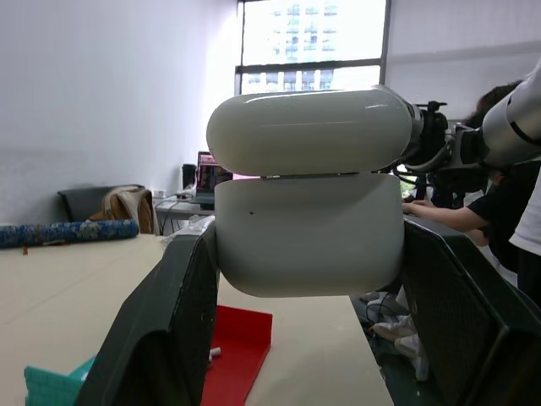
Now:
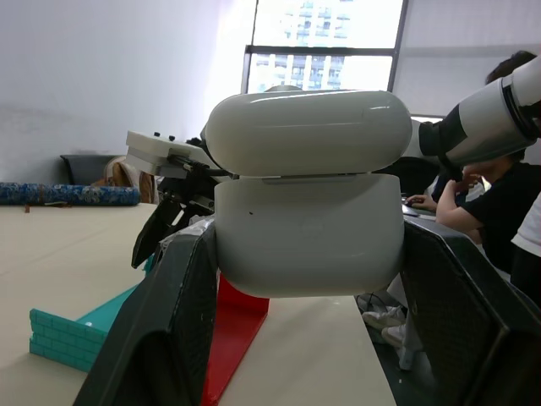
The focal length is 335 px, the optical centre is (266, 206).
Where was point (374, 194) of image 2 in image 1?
moved
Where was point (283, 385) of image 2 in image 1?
out of view
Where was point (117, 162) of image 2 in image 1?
[114, 194]
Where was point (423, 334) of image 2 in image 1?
on the gripper
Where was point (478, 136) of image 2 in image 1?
moved
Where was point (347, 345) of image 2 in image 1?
[352, 376]
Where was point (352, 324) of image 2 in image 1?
[356, 352]
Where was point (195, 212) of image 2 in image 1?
hidden
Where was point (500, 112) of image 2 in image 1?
moved
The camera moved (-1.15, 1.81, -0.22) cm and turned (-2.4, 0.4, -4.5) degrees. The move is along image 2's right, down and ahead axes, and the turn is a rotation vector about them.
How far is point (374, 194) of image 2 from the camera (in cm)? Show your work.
In image 1: it moved, so can't triangulate
Depth ≈ 8.8 cm
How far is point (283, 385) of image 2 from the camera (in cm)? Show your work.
In image 1: out of view, so can't triangulate
Depth ≈ 26.2 cm
